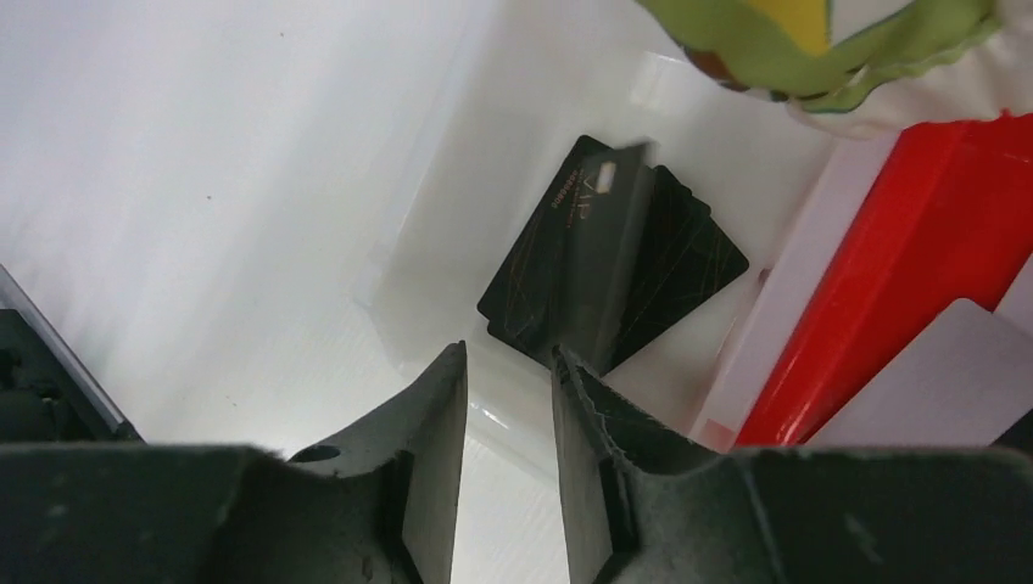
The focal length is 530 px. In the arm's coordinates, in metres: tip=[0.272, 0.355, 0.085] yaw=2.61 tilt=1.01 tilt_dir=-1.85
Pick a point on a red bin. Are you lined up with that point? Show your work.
Red bin: pixel (906, 232)
Spot straight below the gripper: (579, 346)
Gap right in the picture ≈ 0.095 m
Gap up in the picture ≈ 0.027 m
Picture right, in the arm's axes = (cos(yaw), sin(yaw)) = (cos(2.61), sin(2.61)) = (-0.862, 0.507)
Picture up, in the arm's axes = (-sin(yaw), cos(yaw)) = (-0.507, -0.862)
Move = gap right × picture right + gap up × picture up = 0.095 × (-0.862, 0.507) + 0.027 × (-0.507, -0.862) = (-0.096, 0.025) m
Goal = tip + move = (0.272, 0.355) + (-0.096, 0.025) = (0.176, 0.380) m
Distance to move = √((-0.096)² + 0.025²) = 0.099 m
Lined up (within 0.02 m)? 0.099 ≥ 0.02, so no
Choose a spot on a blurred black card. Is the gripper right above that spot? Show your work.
Blurred black card: pixel (610, 243)
Spot straight below the gripper: (579, 346)
Gap right in the picture ≈ 0.016 m
Gap up in the picture ≈ 0.042 m
Picture right, in the arm's axes = (cos(yaw), sin(yaw)) = (cos(2.61), sin(2.61)) = (-0.862, 0.507)
Picture up, in the arm's axes = (-sin(yaw), cos(yaw)) = (-0.507, -0.862)
Move = gap right × picture right + gap up × picture up = 0.016 × (-0.862, 0.507) + 0.042 × (-0.507, -0.862) = (-0.035, -0.028) m
Goal = tip + move = (0.272, 0.355) + (-0.035, -0.028) = (0.237, 0.327) m
Distance to move = √((-0.035)² + (-0.028)²) = 0.045 m
Lined up (within 0.02 m)? 0.045 ≥ 0.02, so no
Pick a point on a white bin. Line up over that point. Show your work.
White bin: pixel (403, 232)
Spot straight below the gripper: (579, 346)
Gap right in the picture ≈ -0.036 m
Gap up in the picture ≈ 0.038 m
Picture right, in the arm's axes = (cos(yaw), sin(yaw)) = (cos(2.61), sin(2.61)) = (-0.862, 0.507)
Picture up, in the arm's axes = (-sin(yaw), cos(yaw)) = (-0.507, -0.862)
Move = gap right × picture right + gap up × picture up = -0.036 × (-0.862, 0.507) + 0.038 × (-0.507, -0.862) = (0.012, -0.051) m
Goal = tip + move = (0.272, 0.355) + (0.012, -0.051) = (0.284, 0.304) m
Distance to move = √(0.012² + (-0.051)²) = 0.052 m
Lined up to begin with (within 0.02 m)? 0.052 ≥ 0.02, so no
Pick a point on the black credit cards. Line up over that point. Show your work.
Black credit cards: pixel (688, 260)
Spot straight below the gripper: (579, 346)
Gap right in the picture ≈ 0.045 m
Gap up in the picture ≈ 0.034 m
Picture right, in the arm's axes = (cos(yaw), sin(yaw)) = (cos(2.61), sin(2.61)) = (-0.862, 0.507)
Picture up, in the arm's axes = (-sin(yaw), cos(yaw)) = (-0.507, -0.862)
Move = gap right × picture right + gap up × picture up = 0.045 × (-0.862, 0.507) + 0.034 × (-0.507, -0.862) = (-0.056, -0.006) m
Goal = tip + move = (0.272, 0.355) + (-0.056, -0.006) = (0.216, 0.349) m
Distance to move = √((-0.056)² + (-0.006)²) = 0.056 m
Lined up to begin with (within 0.02 m)? 0.056 ≥ 0.02, so no
